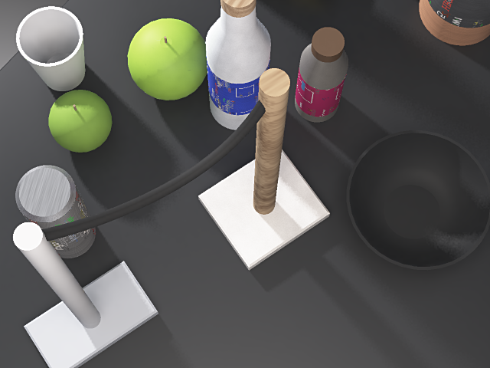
Prompt: Which is closer to where the photo was taken from, the bottle at column 236, row 61 or the cup at column 53, row 45?
Response: the bottle

Prompt: So how far is the bottle at column 236, row 61 from the surface at column 88, row 196?
Response: 0.227 m

Prompt: Need to know the nearer one: the surface at column 88, row 196 or the can at column 54, row 206.
Response: the can at column 54, row 206

Prompt: Compute the depth of the surface at column 66, row 345 in camera coordinates.
Response: 0.914 m

Prompt: Is the surface at column 405, row 34 more than 1.4 m from where the picture was taken?
Response: no

